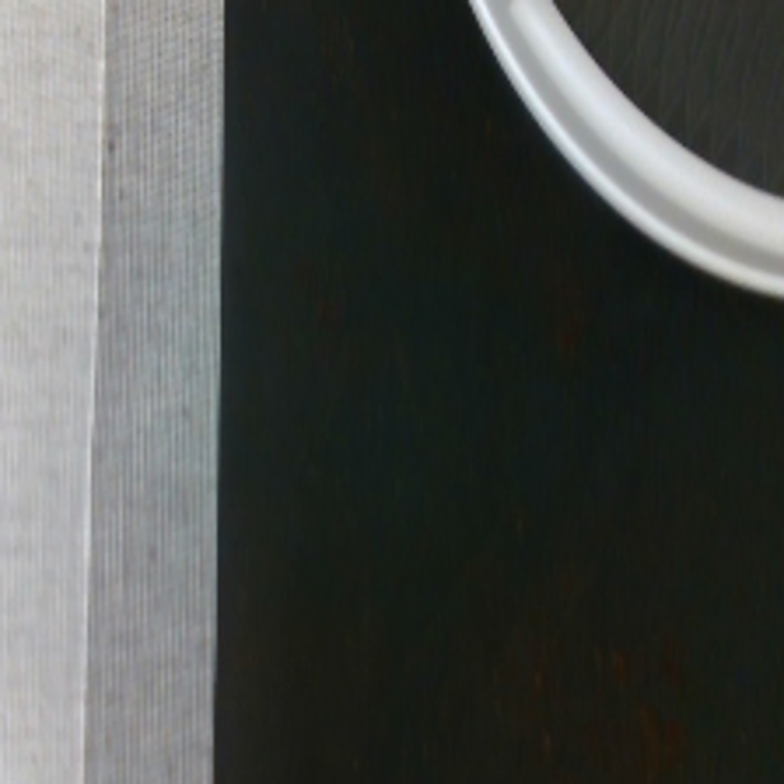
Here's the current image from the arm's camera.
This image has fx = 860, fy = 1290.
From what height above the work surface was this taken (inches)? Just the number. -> 11.7
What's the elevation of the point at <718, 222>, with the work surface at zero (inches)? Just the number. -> 0.8
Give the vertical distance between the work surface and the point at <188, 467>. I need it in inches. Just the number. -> 0.0
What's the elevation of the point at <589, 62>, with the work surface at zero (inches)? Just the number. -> 1.0
